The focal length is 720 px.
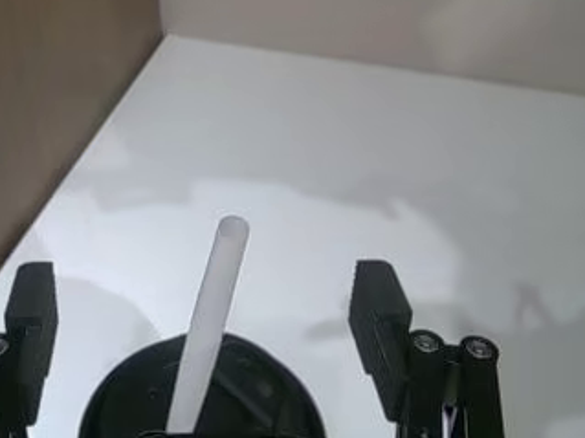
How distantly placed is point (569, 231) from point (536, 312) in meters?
0.081

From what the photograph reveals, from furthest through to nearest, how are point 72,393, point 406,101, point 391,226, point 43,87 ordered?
point 406,101
point 391,226
point 43,87
point 72,393

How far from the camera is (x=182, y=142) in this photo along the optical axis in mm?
549

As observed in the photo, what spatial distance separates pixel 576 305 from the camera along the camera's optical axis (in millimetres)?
463

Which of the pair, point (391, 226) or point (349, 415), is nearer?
point (349, 415)

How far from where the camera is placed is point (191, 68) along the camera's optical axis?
2.051 ft

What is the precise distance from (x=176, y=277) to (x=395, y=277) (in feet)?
0.959

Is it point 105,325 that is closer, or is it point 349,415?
point 349,415

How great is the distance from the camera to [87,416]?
267 mm

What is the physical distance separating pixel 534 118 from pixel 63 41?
37.6 centimetres

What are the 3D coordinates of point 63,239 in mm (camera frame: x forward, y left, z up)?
(465, 151, -14)

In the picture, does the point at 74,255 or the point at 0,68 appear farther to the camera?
the point at 74,255

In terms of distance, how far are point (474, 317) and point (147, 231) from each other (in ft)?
0.677

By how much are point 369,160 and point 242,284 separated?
0.514 feet

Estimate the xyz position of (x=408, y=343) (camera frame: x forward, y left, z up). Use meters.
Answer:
(0.160, -0.023, -0.026)

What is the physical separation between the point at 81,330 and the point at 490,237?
0.268 m

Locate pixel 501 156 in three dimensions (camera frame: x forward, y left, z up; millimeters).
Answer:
(566, -153, 48)

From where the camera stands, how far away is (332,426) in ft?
1.255

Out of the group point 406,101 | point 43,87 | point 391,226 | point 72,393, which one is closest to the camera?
point 72,393

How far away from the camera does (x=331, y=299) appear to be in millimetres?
447

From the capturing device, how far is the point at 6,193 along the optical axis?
1.422 ft

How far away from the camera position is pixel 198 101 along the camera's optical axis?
0.590 metres

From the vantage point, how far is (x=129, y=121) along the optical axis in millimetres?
562
